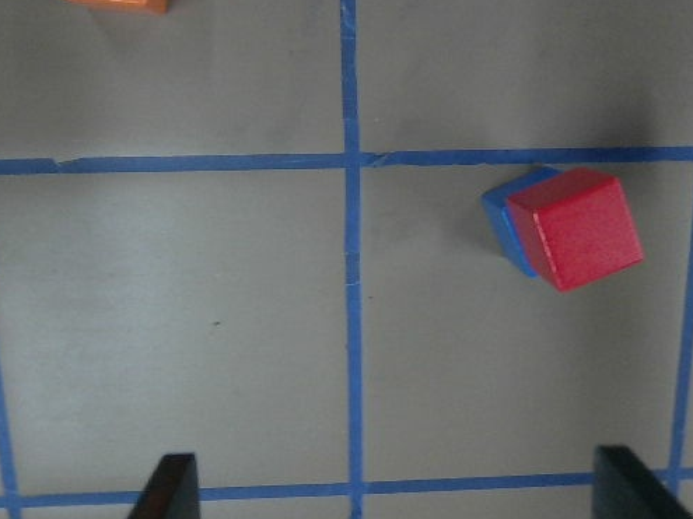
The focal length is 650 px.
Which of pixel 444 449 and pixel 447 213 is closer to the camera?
pixel 447 213

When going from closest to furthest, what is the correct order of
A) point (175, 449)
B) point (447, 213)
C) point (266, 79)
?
point (266, 79) < point (447, 213) < point (175, 449)

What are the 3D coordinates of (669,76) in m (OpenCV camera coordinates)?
(0.212, -0.120, 0.417)

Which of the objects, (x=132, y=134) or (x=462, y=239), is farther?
(x=462, y=239)

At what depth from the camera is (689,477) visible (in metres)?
0.49

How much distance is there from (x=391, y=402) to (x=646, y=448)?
19.5 centimetres

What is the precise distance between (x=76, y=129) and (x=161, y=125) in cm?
5.4

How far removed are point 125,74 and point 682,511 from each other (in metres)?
0.38

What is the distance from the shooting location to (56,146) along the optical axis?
0.41 m

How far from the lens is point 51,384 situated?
1.479 feet

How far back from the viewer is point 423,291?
447 mm

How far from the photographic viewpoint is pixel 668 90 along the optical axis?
42.0cm

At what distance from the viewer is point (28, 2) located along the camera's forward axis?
387 millimetres

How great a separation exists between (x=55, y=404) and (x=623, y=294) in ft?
1.32

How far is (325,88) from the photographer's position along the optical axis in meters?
0.41

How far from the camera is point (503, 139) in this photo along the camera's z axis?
0.42 m

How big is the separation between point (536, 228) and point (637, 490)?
230 mm

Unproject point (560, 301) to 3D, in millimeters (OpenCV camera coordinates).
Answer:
(150, 29, 454)

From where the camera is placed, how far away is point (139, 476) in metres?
0.47

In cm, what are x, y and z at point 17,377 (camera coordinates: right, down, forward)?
(-22.5, 8.0, 44.8)

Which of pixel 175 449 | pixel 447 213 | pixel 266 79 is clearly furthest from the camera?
pixel 175 449

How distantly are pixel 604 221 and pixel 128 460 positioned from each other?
1.172 ft

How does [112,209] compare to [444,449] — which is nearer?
[112,209]
